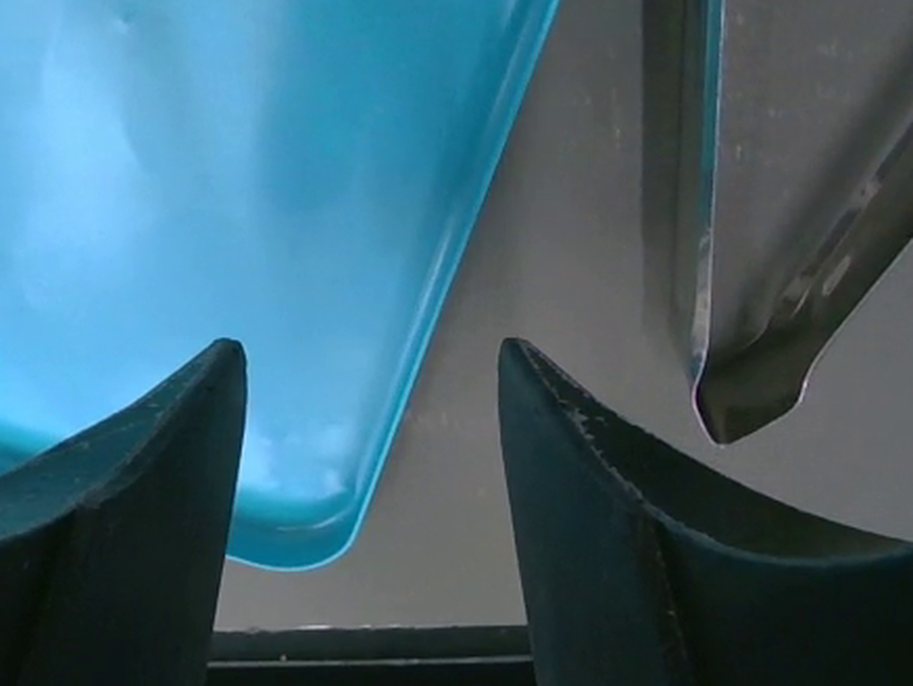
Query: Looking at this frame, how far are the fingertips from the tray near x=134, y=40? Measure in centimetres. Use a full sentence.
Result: The gap between the jaw tips and the tray near x=134, y=40 is about 7.8cm.
